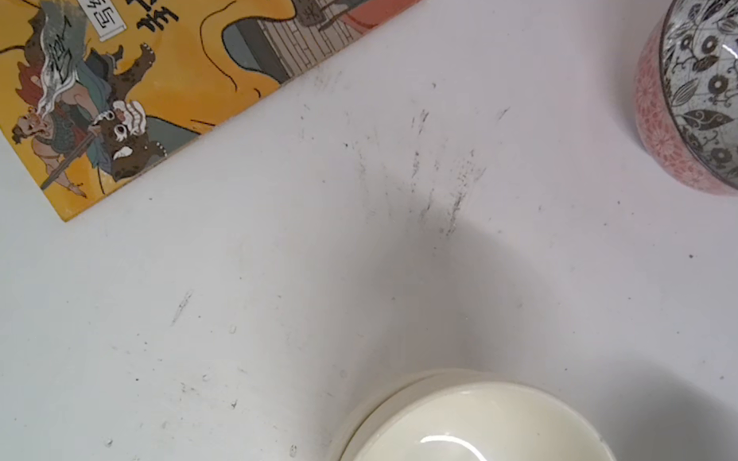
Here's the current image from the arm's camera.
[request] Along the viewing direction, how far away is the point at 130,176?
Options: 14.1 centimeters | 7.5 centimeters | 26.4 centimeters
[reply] 26.4 centimeters
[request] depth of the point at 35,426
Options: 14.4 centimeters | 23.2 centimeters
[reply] 23.2 centimeters
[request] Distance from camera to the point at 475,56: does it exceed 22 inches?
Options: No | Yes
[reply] No
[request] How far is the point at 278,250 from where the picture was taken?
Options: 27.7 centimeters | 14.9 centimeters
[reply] 27.7 centimeters
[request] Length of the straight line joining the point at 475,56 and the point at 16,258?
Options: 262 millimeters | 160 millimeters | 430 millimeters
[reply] 262 millimeters
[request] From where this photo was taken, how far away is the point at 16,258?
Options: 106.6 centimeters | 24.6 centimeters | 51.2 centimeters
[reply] 24.6 centimeters
